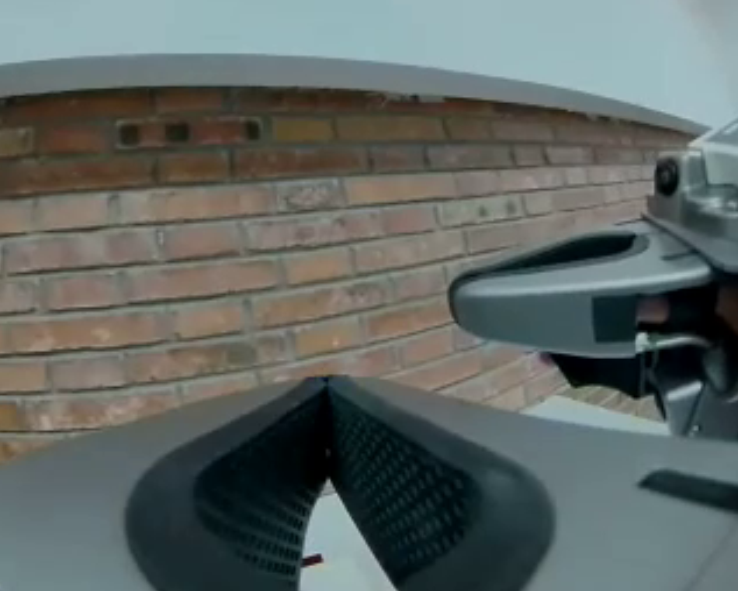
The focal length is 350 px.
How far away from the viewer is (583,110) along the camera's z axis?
78.8cm

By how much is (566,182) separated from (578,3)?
483 mm

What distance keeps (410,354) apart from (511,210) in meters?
0.38

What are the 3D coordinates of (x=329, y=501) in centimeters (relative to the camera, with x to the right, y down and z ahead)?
(-5.9, 35.4, 58.6)

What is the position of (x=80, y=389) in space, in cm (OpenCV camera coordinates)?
(-40.9, 16.1, 42.5)

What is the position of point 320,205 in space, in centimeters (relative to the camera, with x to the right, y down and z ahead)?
(-7.9, -14.5, 56.0)

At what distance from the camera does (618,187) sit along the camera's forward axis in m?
0.95

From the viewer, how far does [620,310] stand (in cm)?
11.8

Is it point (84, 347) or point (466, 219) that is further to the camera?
point (466, 219)

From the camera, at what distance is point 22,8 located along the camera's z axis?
215mm

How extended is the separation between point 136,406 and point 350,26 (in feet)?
2.12

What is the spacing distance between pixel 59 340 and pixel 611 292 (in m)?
0.60

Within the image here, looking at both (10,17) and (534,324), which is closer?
(534,324)

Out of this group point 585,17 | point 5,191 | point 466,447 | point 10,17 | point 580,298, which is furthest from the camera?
point 585,17

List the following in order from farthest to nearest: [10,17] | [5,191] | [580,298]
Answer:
[5,191] → [10,17] → [580,298]

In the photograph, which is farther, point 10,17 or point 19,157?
point 19,157

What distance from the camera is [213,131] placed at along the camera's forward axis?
47.2 cm

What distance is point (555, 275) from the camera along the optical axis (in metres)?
0.13

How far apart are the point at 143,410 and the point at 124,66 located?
19.18 inches

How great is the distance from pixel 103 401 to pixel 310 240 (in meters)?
0.40

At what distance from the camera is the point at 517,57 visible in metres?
0.55

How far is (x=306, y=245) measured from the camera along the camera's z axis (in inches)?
21.85

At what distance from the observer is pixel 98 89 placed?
0.38 m
